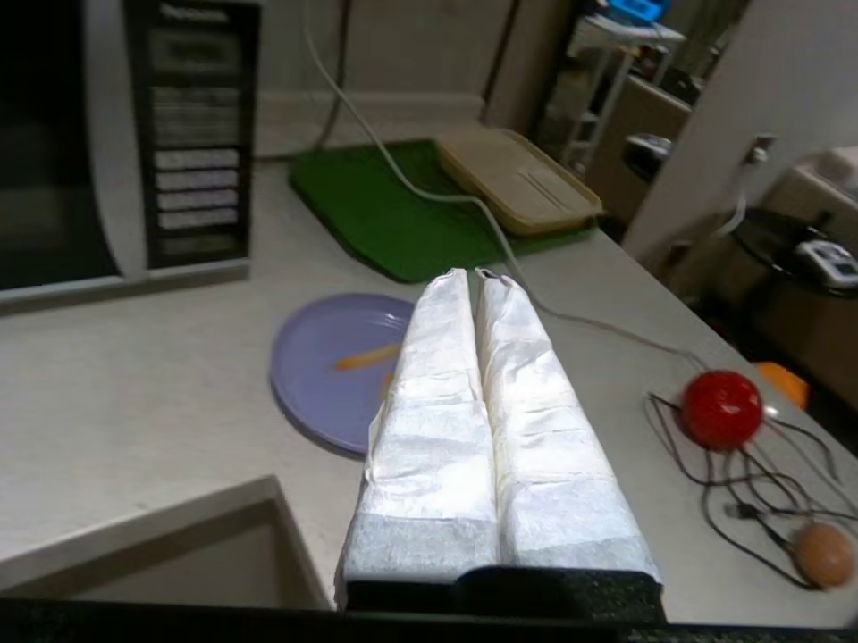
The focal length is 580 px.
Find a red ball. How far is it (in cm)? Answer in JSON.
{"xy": [722, 409], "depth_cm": 53.3}
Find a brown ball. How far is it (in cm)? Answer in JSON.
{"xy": [822, 555], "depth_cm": 47.6}
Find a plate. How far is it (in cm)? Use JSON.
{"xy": [328, 358], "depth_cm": 55.7}
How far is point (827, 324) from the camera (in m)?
1.467
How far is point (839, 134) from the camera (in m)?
1.428
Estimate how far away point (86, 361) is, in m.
0.503
